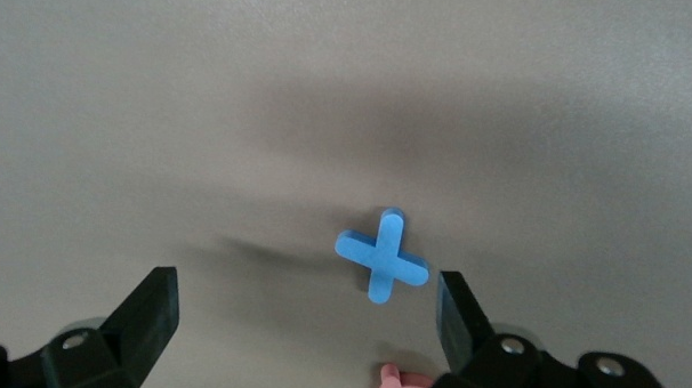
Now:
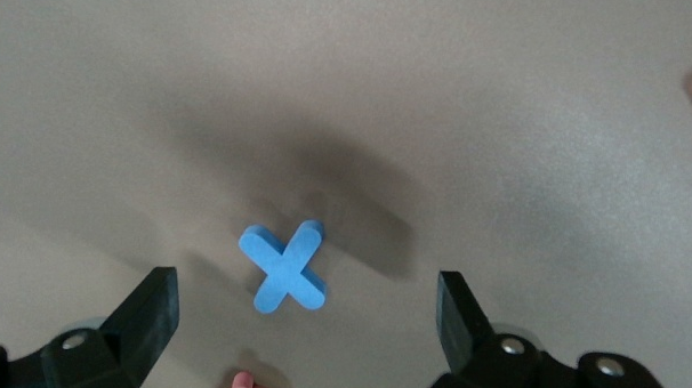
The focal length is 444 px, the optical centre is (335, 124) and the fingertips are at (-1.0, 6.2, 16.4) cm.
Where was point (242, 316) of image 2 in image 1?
[365, 313]
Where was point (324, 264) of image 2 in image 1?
[415, 241]
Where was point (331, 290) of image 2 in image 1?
[431, 263]
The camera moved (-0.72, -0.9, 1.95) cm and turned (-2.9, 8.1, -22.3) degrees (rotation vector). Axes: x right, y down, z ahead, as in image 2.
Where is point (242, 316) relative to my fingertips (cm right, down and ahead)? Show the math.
Same point in image 1: (365, 313)
Lens distortion: small
Without the rotation = (365, 313) rotated by (2.9, -8.1, 22.3) degrees = (235, 275)
Disparity in y = 275 - 316 = -41 px
Pixels from centre = 275 - 124 = 151 px
Depth = (focal length * move down - pixels from centre * move ahead) / disparity = (444 * (-0.9) - 151 * 1.95) / (-41) = (-399.6 - 294.45) / (-41) = -694.05 / (-41) = 16.9 cm
Right of the camera = (x - centre x) * depth / focal length = (242 - 335) * 16.9 / 444 = -3.5 cm
Down from the camera = (y - centre y) * depth / focal length = (316 - 124) * 16.9 / 444 = 7.3 cm
From the fingertips = (right, down, depth) - fingertips = (-3.5, 7.3, 16.9) - (-1.0, 6.2, 16.4) = (-2.5, 1.1, 0.5) cm
Between the fingers? maybe
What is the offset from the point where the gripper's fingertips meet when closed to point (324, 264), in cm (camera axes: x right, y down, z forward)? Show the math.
Same point in image 1: (415, 241)
Lens distortion: small
Without the rotation = (415, 241) rotated by (2.9, -8.1, 22.3) degrees = (308, 226)
Disparity in y = 226 - 264 = -38 px
Pixels from centre = 226 - 124 = 102 px
Depth = (focal length * move down - pixels from centre * move ahead) / disparity = (444 * (-0.9) - 102 * 1.95) / (-38) = (-399.6 - 198.9) / (-38) = -598.5 / (-38) = 15.8 cm
Right of the camera = (x - centre x) * depth / focal length = (324 - 335) * 15.8 / 444 = -0.4 cm
Down from the camera = (y - centre y) * depth / focal length = (264 - 124) * 15.8 / 444 = 5.0 cm
From the fingertips = (right, down, depth) - fingertips = (-0.4, 5.0, 15.8) - (-1.0, 6.2, 16.4) = (0.6, -1.2, -0.6) cm
Between the fingers? maybe
